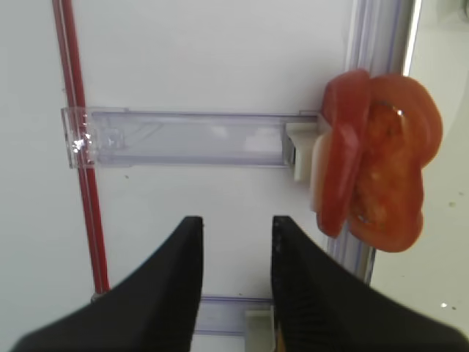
<question>left or right of the gripper, the red strip at (90, 213)?
A. left B. right</question>
<answer>A</answer>
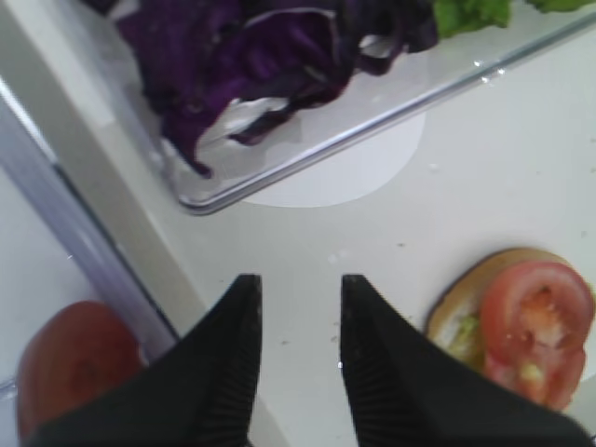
<question>left or right of the gripper, the tomato slice at (536, 312)?
A. left B. right</question>
<answer>B</answer>
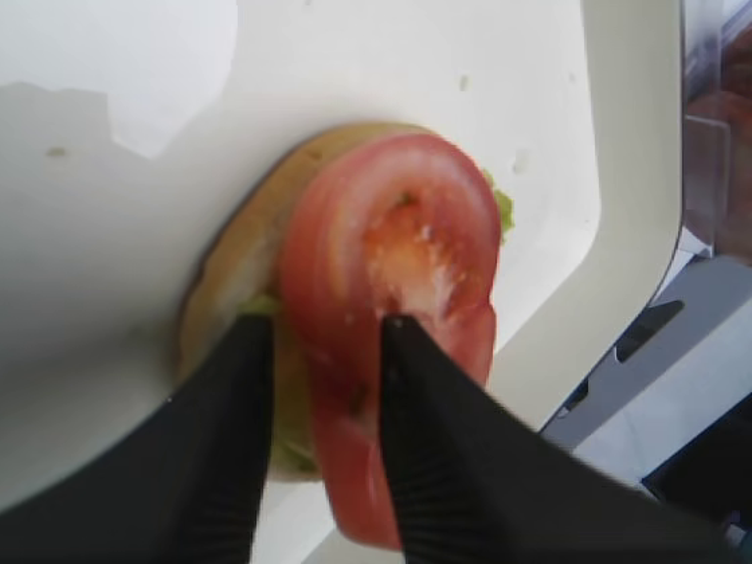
<question>left or right of the gripper, the tomato slice at (395, 228)?
A. left B. right</question>
<answer>B</answer>
